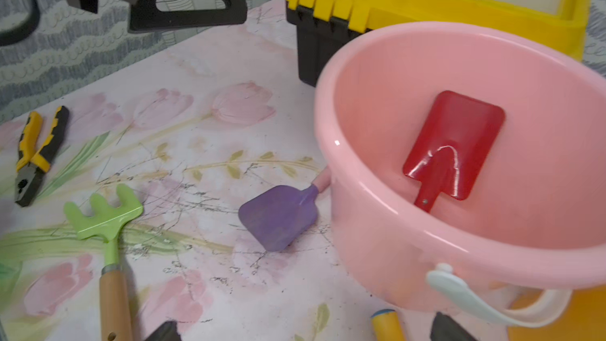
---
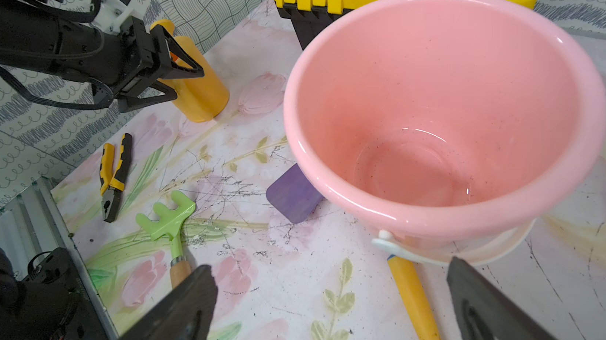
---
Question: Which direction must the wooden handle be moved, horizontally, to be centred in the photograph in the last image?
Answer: right

